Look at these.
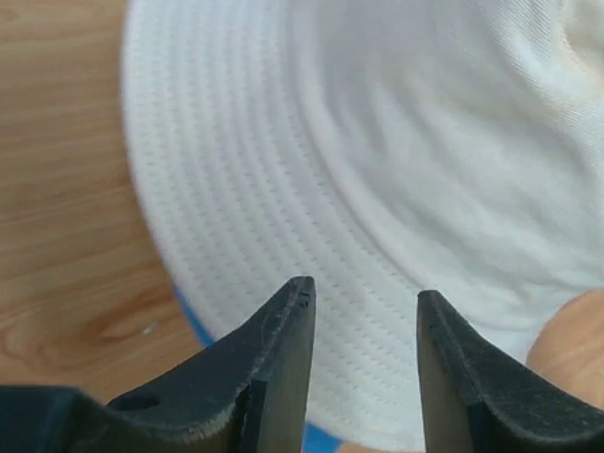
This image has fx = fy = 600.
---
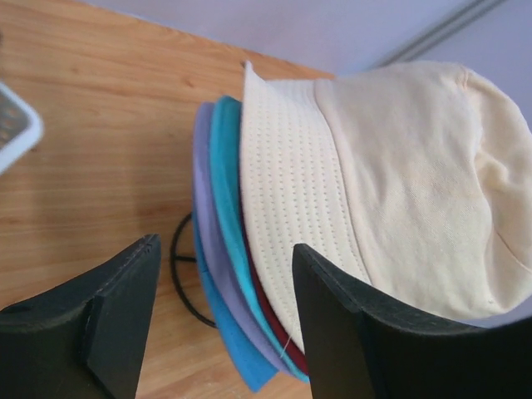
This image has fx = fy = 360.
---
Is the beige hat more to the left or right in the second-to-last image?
Right.

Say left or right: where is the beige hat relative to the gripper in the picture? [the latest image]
Right.

